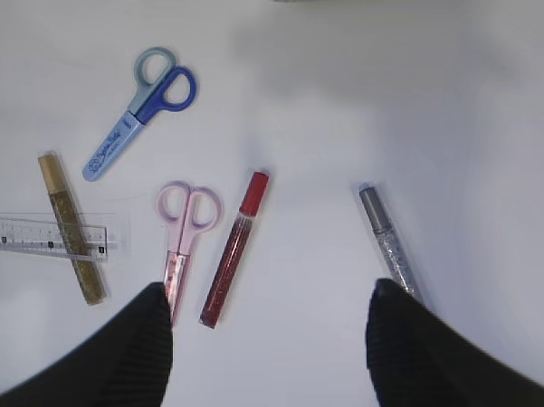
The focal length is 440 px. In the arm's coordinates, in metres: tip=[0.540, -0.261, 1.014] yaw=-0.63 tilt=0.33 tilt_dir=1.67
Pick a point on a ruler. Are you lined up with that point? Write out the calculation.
Ruler: pixel (20, 235)
Where the gripper would land: (326, 182)
Offset right in the image ≈ -0.265 m
Offset up in the image ≈ -0.054 m
Image right, in the arm's axes = (cos(yaw), sin(yaw)) = (cos(-0.63), sin(-0.63)) = (0.808, -0.589)
Image up, in the arm's axes = (-sin(yaw), cos(yaw)) = (0.589, 0.808)
Move = offset right · image right + offset up · image up = -0.265 · (0.808, -0.589) + (-0.054) · (0.589, 0.808) = (-0.246, 0.112) m
Goal = tip + move = (0.540, -0.261) + (-0.246, 0.112) = (0.294, -0.149) m
Distance to move = √((-0.246)² + 0.112²) = 0.270 m
Lined up (within 0.02 m)? 0.270 ≥ 0.02, so no
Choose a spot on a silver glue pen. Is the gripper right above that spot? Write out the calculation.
Silver glue pen: pixel (382, 226)
Where the gripper would land: (326, 182)
Offset right in the image ≈ 0.041 m
Offset up in the image ≈ -0.028 m
Image right, in the arm's axes = (cos(yaw), sin(yaw)) = (cos(-0.63), sin(-0.63)) = (0.808, -0.589)
Image up, in the arm's axes = (-sin(yaw), cos(yaw)) = (0.589, 0.808)
Move = offset right · image right + offset up · image up = 0.041 · (0.808, -0.589) + (-0.028) · (0.589, 0.808) = (0.017, -0.047) m
Goal = tip + move = (0.540, -0.261) + (0.017, -0.047) = (0.557, -0.308) m
Distance to move = √(0.017² + (-0.047)²) = 0.050 m
Lined up (within 0.02 m)? 0.050 ≥ 0.02, so no
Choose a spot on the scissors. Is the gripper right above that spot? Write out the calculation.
Scissors: pixel (148, 99)
Where the gripper would land: (326, 182)
Offset right in the image ≈ -0.139 m
Offset up in the image ≈ 0.061 m
Image right, in the arm's axes = (cos(yaw), sin(yaw)) = (cos(-0.63), sin(-0.63)) = (0.808, -0.589)
Image up, in the arm's axes = (-sin(yaw), cos(yaw)) = (0.589, 0.808)
Move = offset right · image right + offset up · image up = -0.139 · (0.808, -0.589) + 0.061 · (0.589, 0.808) = (-0.076, 0.131) m
Goal = tip + move = (0.540, -0.261) + (-0.076, 0.131) = (0.464, -0.130) m
Distance to move = √((-0.076)² + 0.131²) = 0.151 m
Lined up (within 0.02 m)? 0.151 ≥ 0.02, so no
